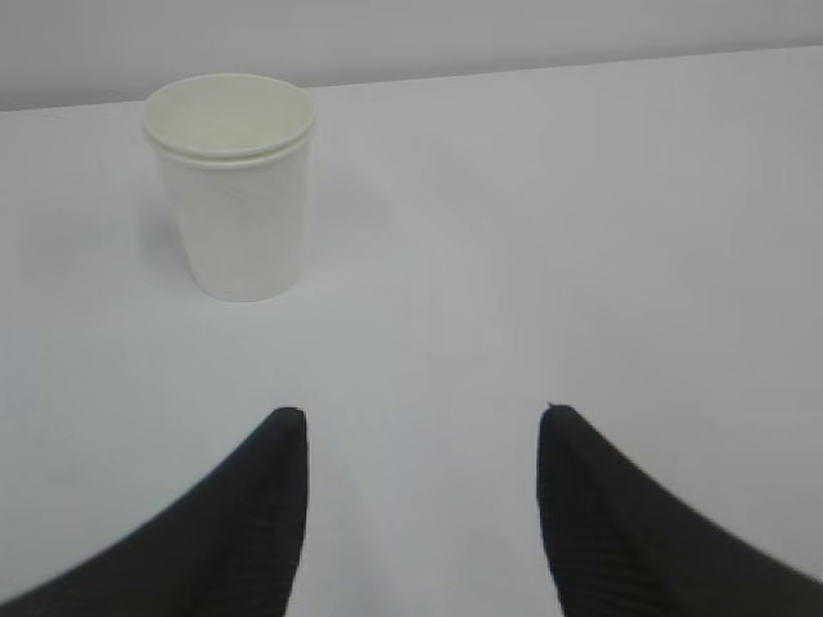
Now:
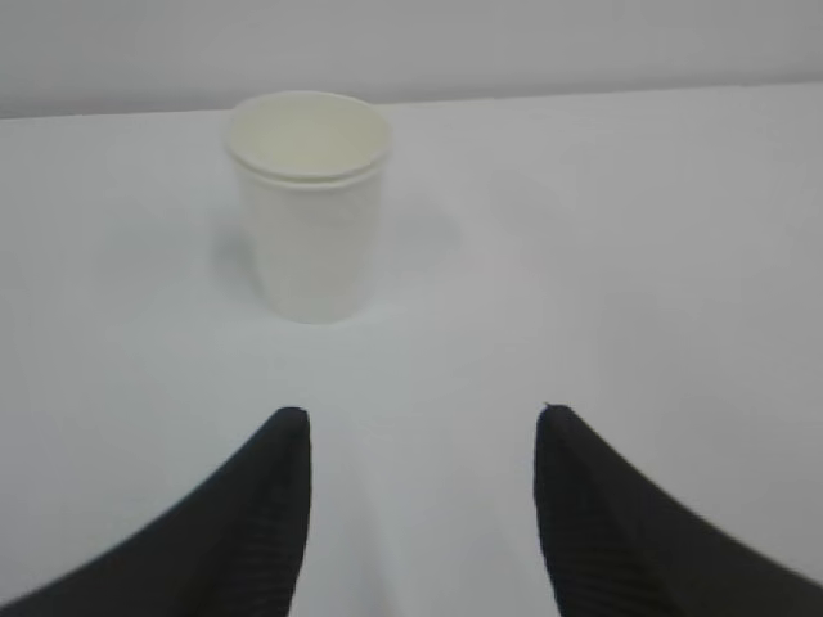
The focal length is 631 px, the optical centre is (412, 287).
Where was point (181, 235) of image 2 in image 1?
[111, 225]
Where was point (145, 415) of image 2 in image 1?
[83, 403]
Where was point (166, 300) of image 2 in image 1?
[98, 290]
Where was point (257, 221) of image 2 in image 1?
[184, 204]
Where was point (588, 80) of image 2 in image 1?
[513, 55]
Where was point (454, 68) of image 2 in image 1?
[382, 48]
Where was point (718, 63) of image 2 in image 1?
[636, 34]
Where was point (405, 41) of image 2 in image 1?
[330, 22]
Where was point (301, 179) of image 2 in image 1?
[224, 158]
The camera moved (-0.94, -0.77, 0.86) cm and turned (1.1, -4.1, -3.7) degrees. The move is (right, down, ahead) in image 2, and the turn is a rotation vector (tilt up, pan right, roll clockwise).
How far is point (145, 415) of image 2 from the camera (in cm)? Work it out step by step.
Match in image 1: (83, 403)
Lens distortion: small
Without the rotation = (83, 403) rotated by (-1.1, 4.1, 3.7) degrees = (131, 392)
Parallax in y = 392 − 415 = -23 px
Pixels from centre = 392 − 287 = 105 px
Depth = (focal length × move down − pixels from centre × move ahead) / parallax = (631 × (-0.77) − 105 × 0.86) / (-23) = (-485.87 − 90.3) / (-23) = -576.17 / (-23) = 25.1 cm
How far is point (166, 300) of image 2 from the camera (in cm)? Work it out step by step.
Match in image 1: (98, 290)
Lens distortion: small
Without the rotation = (98, 290) rotated by (-1.1, 4.1, 3.7) degrees = (153, 284)
Parallax in y = 284 − 300 = -16 px
Pixels from centre = 284 − 287 = -3 px
Depth = (focal length × move down − pixels from centre × move ahead) / parallax = (631 × (-0.77) − (-3) × 0.86) / (-16) = (-485.87 − (-2.58)) / (-16) = -483.29 / (-16) = 30.2 cm
